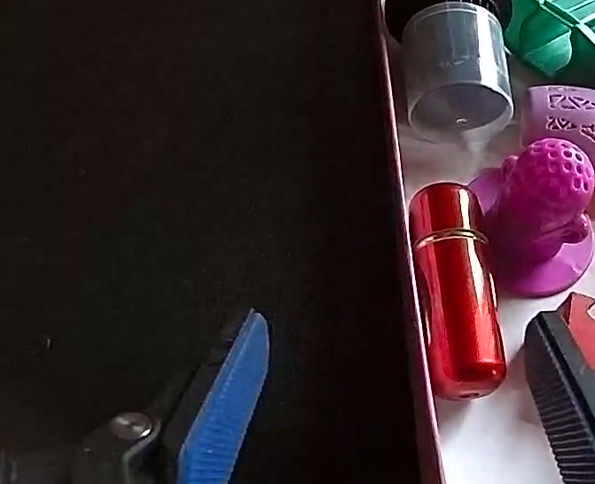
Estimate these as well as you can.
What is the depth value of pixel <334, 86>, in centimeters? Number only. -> 25.0
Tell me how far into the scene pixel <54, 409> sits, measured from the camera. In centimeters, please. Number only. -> 17.5
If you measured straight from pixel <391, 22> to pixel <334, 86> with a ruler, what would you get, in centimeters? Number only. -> 4.2
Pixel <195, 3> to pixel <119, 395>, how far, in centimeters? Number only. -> 21.6
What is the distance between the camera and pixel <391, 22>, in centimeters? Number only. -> 22.3
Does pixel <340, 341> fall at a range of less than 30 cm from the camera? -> yep
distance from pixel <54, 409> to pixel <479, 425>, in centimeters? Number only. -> 14.5
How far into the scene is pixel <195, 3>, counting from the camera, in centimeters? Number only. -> 28.7
